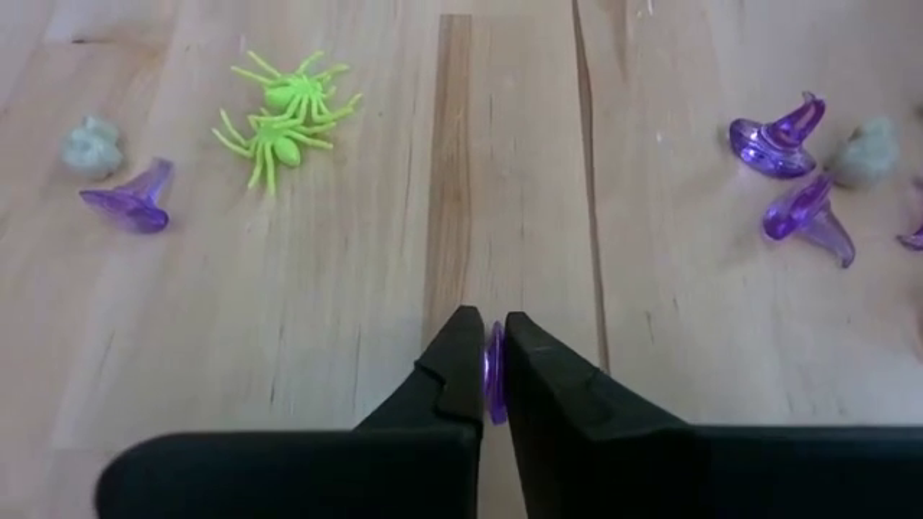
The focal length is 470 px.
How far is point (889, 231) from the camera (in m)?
0.12
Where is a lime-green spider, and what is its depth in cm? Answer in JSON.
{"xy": [277, 136], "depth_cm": 12.9}
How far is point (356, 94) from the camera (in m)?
0.14
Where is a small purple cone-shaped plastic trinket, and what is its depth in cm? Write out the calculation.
Pixel: (767, 146)
Edges: (776, 121), (799, 177)
Span in pixels = sqrt((799 - 776)^2 + (177 - 121)^2) = 61 px
Physical span: about 1.7 cm
Depth = focal length * physical span / span in pixels = 470 * 1.7 / 61 = 13.1 cm
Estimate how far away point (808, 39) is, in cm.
14.1
